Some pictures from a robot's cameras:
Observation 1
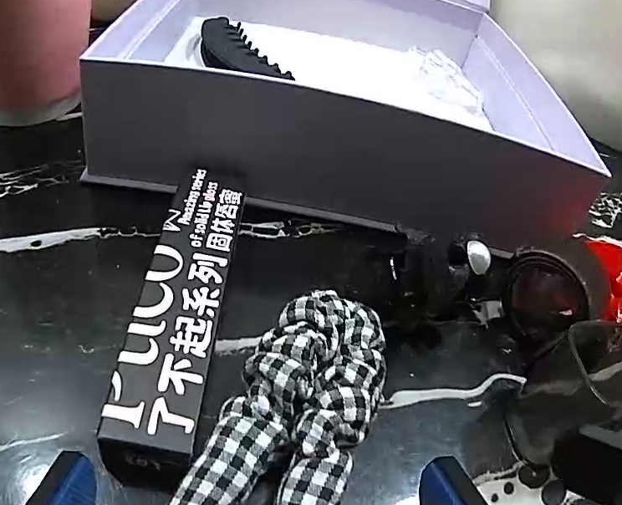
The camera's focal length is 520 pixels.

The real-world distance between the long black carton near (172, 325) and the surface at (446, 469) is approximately eighty-four millimetres.
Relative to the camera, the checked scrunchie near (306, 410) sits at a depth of one hundred twenty-nine millimetres.
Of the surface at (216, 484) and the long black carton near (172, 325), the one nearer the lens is the surface at (216, 484).
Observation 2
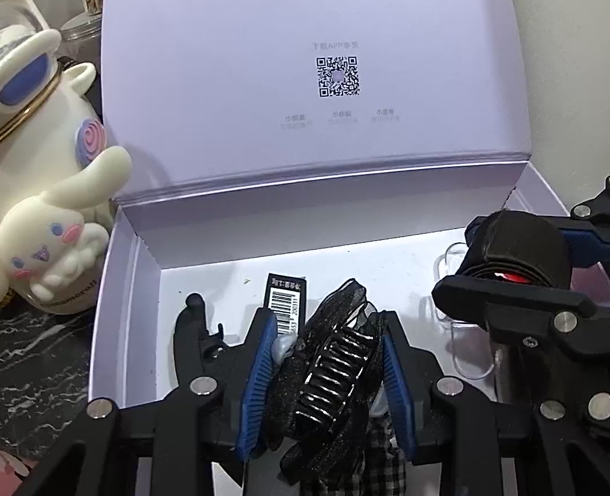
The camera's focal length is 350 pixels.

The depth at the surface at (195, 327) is one hundred fifty-seven millimetres.
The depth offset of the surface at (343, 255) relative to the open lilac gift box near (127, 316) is fifty-six millimetres.
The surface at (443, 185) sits one hundred seventy-three millimetres from the camera.
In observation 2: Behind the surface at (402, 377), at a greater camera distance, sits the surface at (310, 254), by one hundred twelve millimetres.
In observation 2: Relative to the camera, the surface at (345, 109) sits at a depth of one hundred forty-nine millimetres.
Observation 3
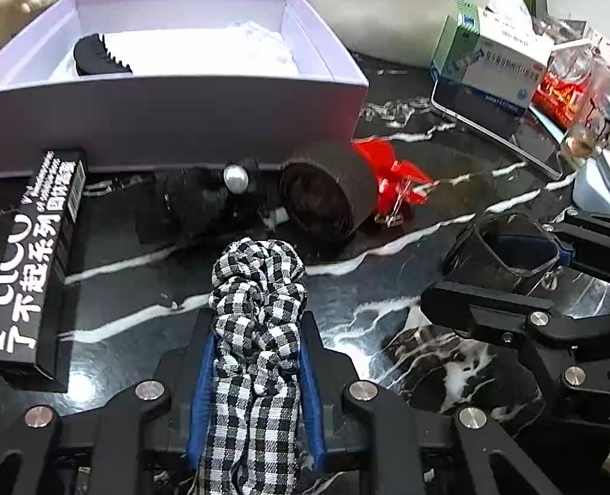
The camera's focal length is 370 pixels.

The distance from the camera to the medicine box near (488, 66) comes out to three hundred twelve millimetres.
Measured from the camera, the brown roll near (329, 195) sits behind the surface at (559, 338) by sixty-four millimetres.
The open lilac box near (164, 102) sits one hundred fifty-six millimetres from the camera.
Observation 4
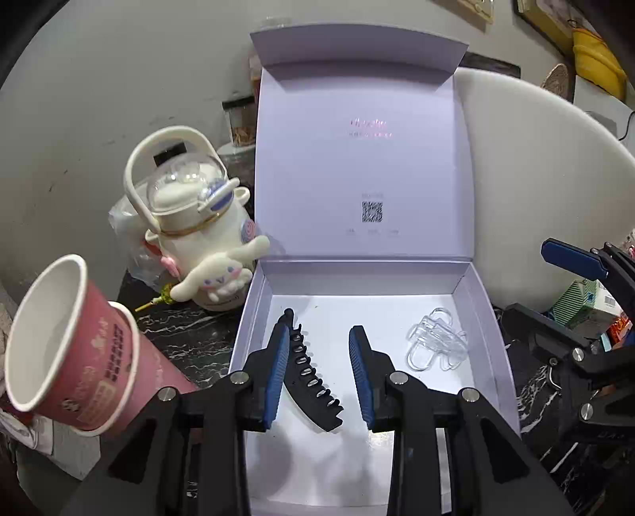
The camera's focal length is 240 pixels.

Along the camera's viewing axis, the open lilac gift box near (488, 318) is one hundred eighty-one millimetres out.
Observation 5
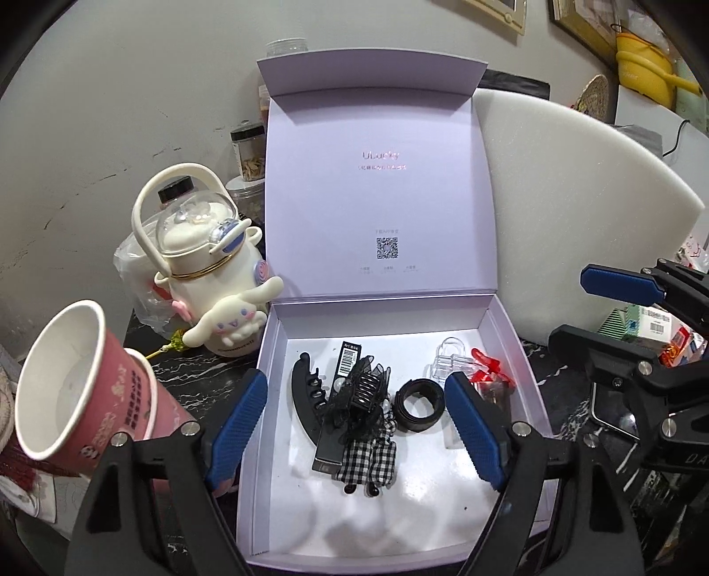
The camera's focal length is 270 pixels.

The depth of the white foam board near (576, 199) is one hundred sixty-seven millimetres.
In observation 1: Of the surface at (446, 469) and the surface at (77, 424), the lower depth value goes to the surface at (446, 469).
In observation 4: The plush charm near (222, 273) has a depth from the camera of one hundred ninety-five millimetres.
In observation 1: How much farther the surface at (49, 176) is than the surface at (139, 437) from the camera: ninety-one millimetres.
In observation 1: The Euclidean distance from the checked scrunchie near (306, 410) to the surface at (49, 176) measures one hundred fifty-seven millimetres.
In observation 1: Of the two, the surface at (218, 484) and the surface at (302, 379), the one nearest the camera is the surface at (218, 484).
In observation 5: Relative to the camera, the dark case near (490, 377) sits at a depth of two hundred ten millimetres.
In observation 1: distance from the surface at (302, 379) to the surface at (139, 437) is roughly forty-four millimetres
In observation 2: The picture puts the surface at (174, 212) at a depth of one hundred sixty millimetres.
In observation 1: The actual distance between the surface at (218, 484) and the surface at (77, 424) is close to fifty-two millimetres.
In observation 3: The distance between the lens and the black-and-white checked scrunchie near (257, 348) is one hundred two millimetres.
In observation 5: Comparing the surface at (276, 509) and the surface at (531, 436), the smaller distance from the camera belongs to the surface at (531, 436).
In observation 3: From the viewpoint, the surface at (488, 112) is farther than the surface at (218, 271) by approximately two hundred one millimetres.
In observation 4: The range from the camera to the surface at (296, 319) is two hundred fifty-one millimetres.
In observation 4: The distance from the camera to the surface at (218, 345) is two hundred thirty-seven millimetres.
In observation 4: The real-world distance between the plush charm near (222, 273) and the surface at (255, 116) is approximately two hundred sixty-three millimetres.
